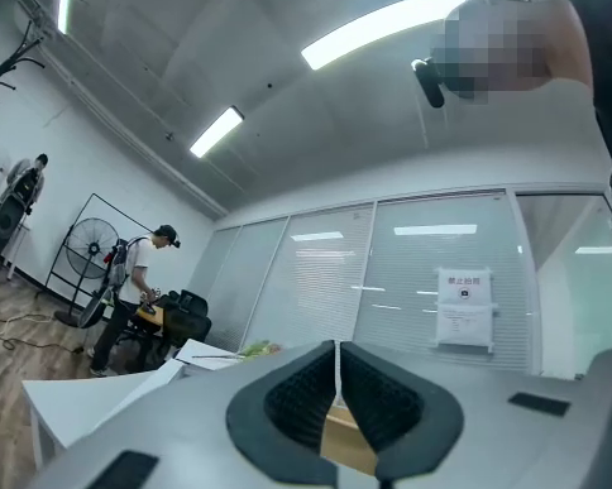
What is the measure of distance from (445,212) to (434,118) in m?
1.450

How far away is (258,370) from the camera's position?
3.06 inches

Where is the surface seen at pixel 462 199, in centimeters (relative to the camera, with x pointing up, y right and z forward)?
(38.7, 127.7, 123.9)

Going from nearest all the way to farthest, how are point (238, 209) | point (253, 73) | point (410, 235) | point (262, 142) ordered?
1. point (410, 235)
2. point (253, 73)
3. point (262, 142)
4. point (238, 209)

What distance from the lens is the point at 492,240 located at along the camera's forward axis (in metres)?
0.967

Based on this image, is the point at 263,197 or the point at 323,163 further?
the point at 263,197

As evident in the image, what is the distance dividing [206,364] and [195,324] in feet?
4.901

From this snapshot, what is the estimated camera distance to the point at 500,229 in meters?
0.959

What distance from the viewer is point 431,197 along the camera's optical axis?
1416 mm

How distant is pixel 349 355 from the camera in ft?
0.293

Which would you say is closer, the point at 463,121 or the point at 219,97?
the point at 463,121

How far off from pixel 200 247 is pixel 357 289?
3610 mm

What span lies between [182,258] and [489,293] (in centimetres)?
450.8

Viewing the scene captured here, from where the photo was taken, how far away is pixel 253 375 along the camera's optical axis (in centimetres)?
7.3

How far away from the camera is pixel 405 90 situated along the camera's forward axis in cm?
168.5

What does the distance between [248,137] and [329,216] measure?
2.345m

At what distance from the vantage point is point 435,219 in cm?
131.1

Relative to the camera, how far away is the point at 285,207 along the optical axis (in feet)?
8.808

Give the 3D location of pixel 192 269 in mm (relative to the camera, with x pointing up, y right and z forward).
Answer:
(-510, -2329, 3715)

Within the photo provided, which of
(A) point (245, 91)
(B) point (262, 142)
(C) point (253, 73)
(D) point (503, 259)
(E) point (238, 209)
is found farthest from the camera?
(E) point (238, 209)

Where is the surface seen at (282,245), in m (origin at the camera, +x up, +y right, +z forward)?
(-0.015, -0.281, 2.295)

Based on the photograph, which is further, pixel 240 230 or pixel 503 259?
pixel 240 230

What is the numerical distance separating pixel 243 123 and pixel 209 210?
2042mm
